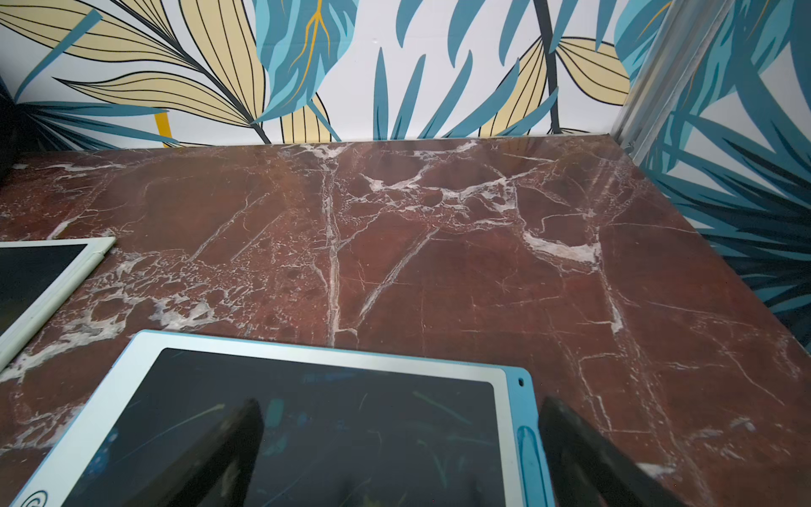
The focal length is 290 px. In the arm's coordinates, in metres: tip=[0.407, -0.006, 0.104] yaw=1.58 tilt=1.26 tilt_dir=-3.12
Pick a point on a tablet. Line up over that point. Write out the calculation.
Tablet: at (381, 430)
Where the gripper would land: (405, 469)
Offset right in the image ≈ -0.014 m
Offset up in the image ≈ 0.017 m
Image right, in the arm's axes = (cos(yaw), sin(yaw)) = (cos(1.58), sin(1.58)) = (-0.009, 1.000)
Image up, in the arm's axes = (-sin(yaw), cos(yaw)) = (-1.000, -0.009)
Move = offset right * image right + offset up * image up = -0.014 * (-0.009, 1.000) + 0.017 * (-1.000, -0.009) = (-0.017, -0.014) m
New position = tip + move = (0.407, -0.006) + (-0.017, -0.014) = (0.390, -0.020) m
Length of the move = sqrt((-0.017)^2 + (-0.014)^2) = 0.022 m
Lined up to begin with (within 0.02 m)? 0.022 >= 0.02, so no
